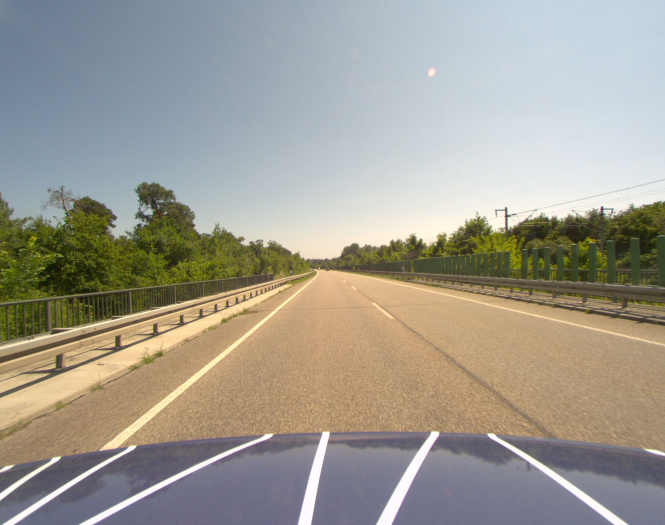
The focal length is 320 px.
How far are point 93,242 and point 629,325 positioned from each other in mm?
33823

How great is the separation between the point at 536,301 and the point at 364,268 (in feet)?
173

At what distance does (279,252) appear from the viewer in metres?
49.5

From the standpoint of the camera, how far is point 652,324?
7.14 metres

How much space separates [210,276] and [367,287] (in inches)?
445

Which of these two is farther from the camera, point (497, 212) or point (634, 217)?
point (634, 217)

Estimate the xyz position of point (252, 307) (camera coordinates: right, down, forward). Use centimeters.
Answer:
(-337, 189, 1343)

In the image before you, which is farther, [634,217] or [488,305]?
[634,217]

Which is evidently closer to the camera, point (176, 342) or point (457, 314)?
point (176, 342)

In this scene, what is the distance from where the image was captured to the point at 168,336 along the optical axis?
7.76m

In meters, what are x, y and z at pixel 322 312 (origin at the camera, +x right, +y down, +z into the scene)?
(-0.40, 1.84, 11.76)

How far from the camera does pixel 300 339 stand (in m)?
7.49

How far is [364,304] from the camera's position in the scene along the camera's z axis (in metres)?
13.5

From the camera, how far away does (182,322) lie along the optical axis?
9533mm

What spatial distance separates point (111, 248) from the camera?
91.9ft

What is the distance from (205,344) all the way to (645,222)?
204ft

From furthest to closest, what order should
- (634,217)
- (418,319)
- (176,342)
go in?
(634,217) > (418,319) > (176,342)

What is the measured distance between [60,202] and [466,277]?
6343 centimetres

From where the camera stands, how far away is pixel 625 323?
7663 mm

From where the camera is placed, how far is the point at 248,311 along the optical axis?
1227cm

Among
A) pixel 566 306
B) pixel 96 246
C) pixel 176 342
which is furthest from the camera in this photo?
pixel 96 246

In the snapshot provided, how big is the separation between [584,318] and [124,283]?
34.7 metres

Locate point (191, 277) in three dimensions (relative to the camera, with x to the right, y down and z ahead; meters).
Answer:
(-9.80, 1.08, 22.13)
